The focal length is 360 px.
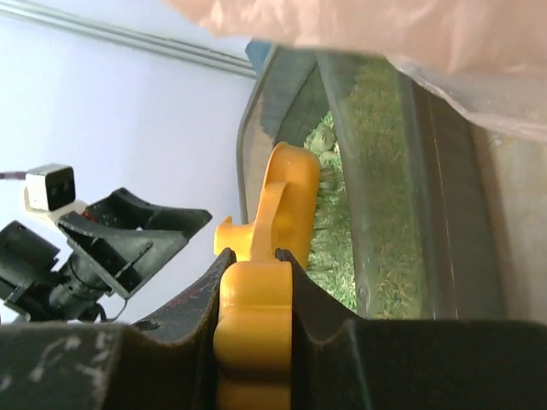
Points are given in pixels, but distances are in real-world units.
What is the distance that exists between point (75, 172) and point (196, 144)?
0.282 m

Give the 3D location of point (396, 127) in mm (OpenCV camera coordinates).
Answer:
(66, -42, 193)

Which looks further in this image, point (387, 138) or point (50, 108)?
point (50, 108)

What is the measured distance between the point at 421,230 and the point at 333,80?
99mm

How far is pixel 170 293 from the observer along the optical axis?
809 millimetres

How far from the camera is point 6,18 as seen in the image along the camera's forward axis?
2.639 ft

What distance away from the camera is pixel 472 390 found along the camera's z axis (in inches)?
1.23

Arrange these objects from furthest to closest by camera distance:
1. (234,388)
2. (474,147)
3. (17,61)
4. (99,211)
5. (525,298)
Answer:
(17,61), (99,211), (474,147), (525,298), (234,388)

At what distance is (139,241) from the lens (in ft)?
1.094

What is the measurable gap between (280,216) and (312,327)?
125 mm

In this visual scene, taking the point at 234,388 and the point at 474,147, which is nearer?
the point at 234,388

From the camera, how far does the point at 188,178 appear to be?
34.33 inches

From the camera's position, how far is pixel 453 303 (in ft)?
0.515

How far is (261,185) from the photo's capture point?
42.2cm

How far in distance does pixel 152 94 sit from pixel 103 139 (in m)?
0.165

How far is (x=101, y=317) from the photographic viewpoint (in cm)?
43.5

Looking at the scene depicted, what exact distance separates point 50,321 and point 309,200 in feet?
1.182

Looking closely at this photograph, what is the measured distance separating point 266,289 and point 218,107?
89.5cm

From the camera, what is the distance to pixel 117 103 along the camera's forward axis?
2.790 ft

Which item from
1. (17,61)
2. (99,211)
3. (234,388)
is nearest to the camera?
(234,388)

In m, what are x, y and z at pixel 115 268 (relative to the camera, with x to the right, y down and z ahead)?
(-0.151, 0.060, 0.340)

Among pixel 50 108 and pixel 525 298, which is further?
pixel 50 108

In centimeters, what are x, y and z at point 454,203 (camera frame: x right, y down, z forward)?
(9.0, -0.1, 18.0)
